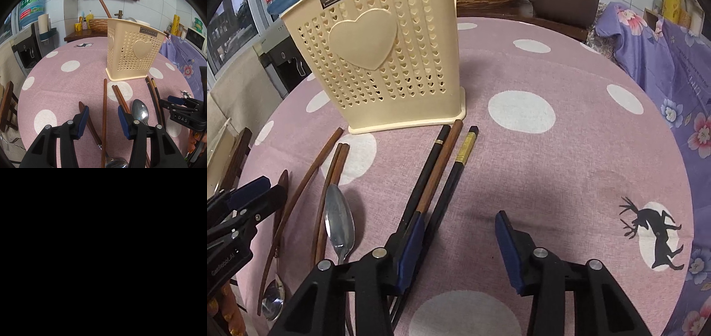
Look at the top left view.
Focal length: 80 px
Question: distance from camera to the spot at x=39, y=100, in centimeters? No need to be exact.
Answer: roughly 16 centimeters

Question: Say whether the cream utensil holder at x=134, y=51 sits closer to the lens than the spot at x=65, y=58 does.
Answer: yep

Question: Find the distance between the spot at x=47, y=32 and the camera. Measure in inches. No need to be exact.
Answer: roughly 15 inches

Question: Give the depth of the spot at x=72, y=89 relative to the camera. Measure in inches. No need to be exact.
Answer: roughly 7 inches

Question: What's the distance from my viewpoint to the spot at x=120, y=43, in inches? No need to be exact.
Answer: roughly 5 inches

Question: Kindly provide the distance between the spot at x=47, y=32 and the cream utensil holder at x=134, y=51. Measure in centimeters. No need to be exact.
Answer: roughly 64 centimeters

